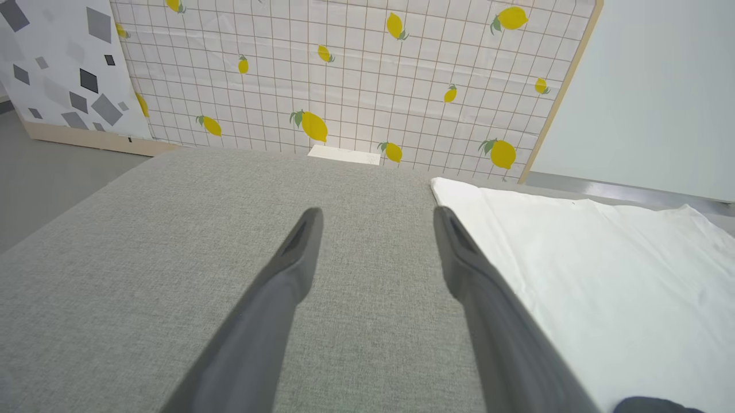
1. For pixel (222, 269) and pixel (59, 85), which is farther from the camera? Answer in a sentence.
Measured from the camera, the farther of pixel (222, 269) and pixel (59, 85) is pixel (59, 85).
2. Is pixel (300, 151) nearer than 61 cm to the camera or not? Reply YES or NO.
NO
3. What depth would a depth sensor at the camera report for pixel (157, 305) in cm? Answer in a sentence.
Pixel (157, 305) appears at a camera distance of 18.7 cm.
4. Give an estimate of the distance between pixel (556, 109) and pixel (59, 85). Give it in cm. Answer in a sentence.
In the real scene, pixel (556, 109) and pixel (59, 85) are separated by 147.3 cm, point to point.
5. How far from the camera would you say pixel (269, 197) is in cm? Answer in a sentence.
Looking through the camera, pixel (269, 197) is about 29.3 cm away.
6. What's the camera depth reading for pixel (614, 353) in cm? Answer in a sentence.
Pixel (614, 353) has a depth from the camera of 18.1 cm.
